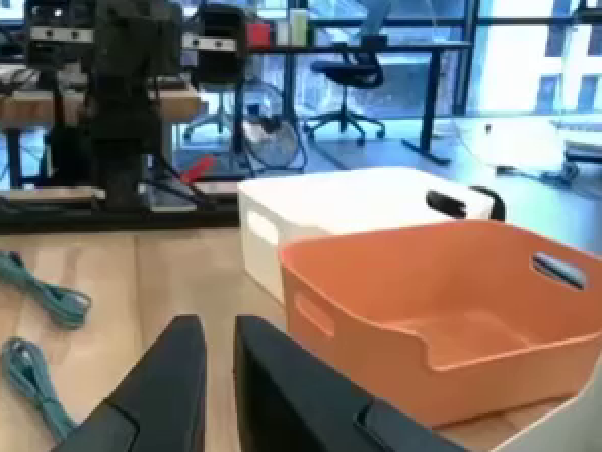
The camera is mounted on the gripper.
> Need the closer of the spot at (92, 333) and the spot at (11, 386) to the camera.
The spot at (11, 386)
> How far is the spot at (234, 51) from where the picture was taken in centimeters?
57.0 centimetres
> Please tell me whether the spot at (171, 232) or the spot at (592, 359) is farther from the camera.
The spot at (171, 232)
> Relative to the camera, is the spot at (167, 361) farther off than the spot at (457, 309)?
No
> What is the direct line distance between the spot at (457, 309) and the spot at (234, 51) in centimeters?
28.0 centimetres
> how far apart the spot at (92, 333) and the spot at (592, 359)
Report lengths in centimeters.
33.9 centimetres
